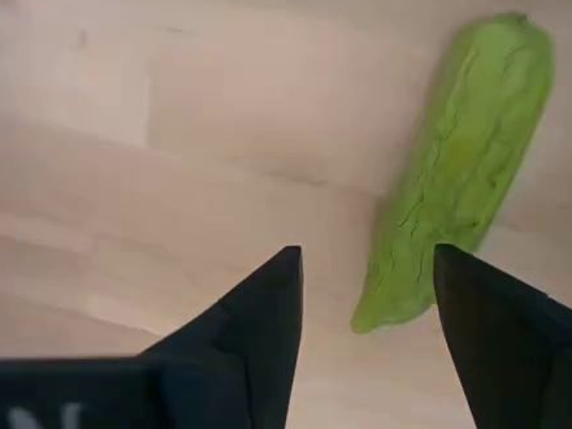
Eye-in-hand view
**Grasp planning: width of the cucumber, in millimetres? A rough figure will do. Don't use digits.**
thirty-six millimetres

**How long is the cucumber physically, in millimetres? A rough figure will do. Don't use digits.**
one hundred nineteen millimetres

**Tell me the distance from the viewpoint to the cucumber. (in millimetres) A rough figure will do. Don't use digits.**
one hundred forty-five millimetres

